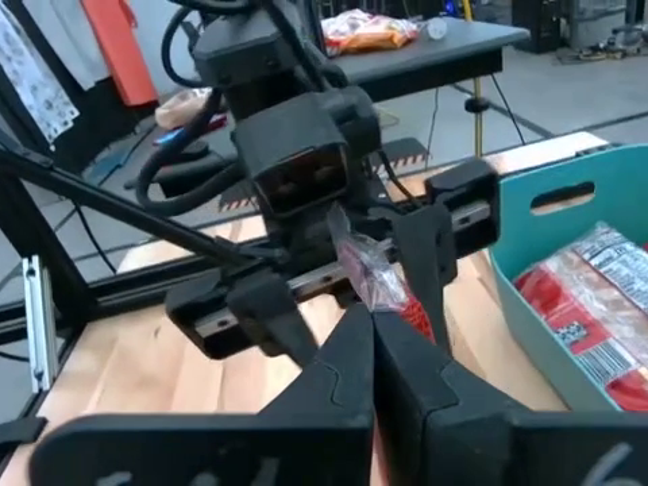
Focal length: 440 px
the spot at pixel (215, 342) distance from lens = 232 millimeters.
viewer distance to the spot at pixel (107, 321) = 545 millimeters.
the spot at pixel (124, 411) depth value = 410 millimeters.
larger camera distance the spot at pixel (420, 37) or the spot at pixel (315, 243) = The spot at pixel (420, 37).
